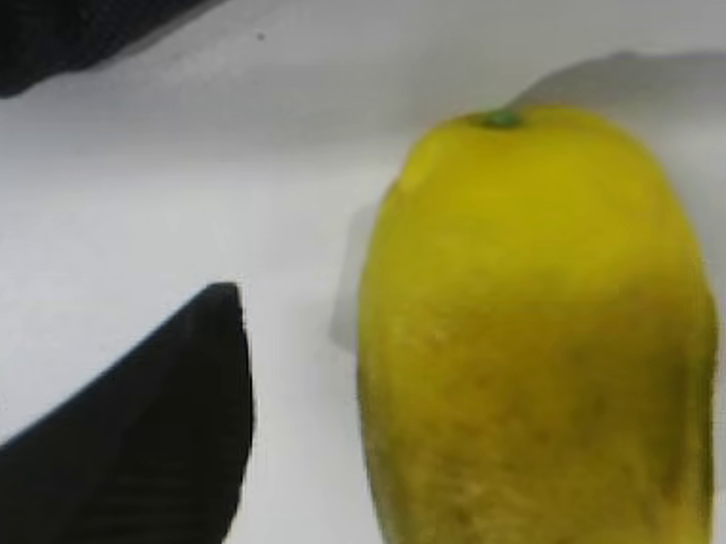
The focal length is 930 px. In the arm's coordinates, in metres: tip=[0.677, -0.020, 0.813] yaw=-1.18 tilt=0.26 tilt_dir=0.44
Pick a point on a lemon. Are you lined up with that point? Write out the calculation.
Lemon: at (535, 363)
Going straight down, the gripper lands at: (491, 343)
Gap right in the image ≈ 0.005 m
Gap up in the image ≈ 0.001 m
Image right, in the arm's axes = (cos(yaw), sin(yaw)) = (cos(-1.18), sin(-1.18)) = (0.381, -0.925)
Image up, in the arm's axes = (-sin(yaw), cos(yaw)) = (0.925, 0.381)
Move = gap right × image right + gap up × image up = 0.005 × (0.381, -0.925) + 0.001 × (0.925, 0.381) = (0.003, -0.004) m
New position = tip + move = (0.677, -0.020) + (0.003, -0.004) = (0.680, -0.024) m
Distance to move = √(0.003² + (-0.004)²) = 0.005 m
Lined up (within 0.02 m)? 0.005 < 0.02, so yes
